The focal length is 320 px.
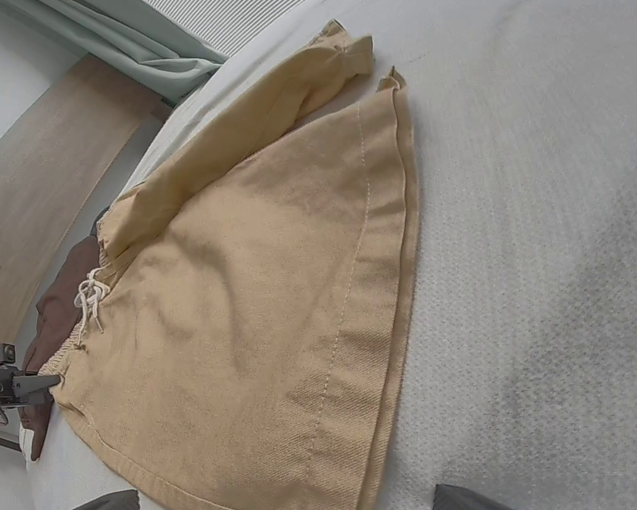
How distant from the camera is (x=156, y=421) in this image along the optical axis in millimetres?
162

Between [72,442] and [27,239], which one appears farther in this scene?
[27,239]

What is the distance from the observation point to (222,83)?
77.0cm

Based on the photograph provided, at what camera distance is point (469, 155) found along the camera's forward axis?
12.7 centimetres

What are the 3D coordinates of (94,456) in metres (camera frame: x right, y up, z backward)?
(-0.192, -0.163, -0.195)

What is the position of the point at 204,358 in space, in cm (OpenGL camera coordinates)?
(-6.5, -5.7, -16.6)

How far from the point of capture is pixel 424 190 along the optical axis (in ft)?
0.433

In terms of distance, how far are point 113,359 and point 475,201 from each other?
324 mm

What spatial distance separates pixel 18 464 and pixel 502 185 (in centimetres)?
130.6

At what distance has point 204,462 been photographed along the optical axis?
119 mm

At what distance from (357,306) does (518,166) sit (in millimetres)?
79

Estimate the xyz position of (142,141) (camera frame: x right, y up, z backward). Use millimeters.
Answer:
(-703, 500, -1204)

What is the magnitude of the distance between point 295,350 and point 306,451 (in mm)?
42

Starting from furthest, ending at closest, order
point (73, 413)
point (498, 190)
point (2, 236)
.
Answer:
point (2, 236) > point (73, 413) > point (498, 190)

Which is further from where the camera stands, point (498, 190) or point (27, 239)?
point (27, 239)

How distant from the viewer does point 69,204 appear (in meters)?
0.913

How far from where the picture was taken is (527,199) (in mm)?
99

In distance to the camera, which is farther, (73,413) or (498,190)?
(73,413)

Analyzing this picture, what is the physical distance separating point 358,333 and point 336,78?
0.192 m

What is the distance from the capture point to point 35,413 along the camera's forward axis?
0.380 m

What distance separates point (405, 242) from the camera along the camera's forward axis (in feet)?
0.400

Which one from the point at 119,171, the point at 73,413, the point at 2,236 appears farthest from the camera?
the point at 119,171

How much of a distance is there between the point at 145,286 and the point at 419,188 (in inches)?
10.58
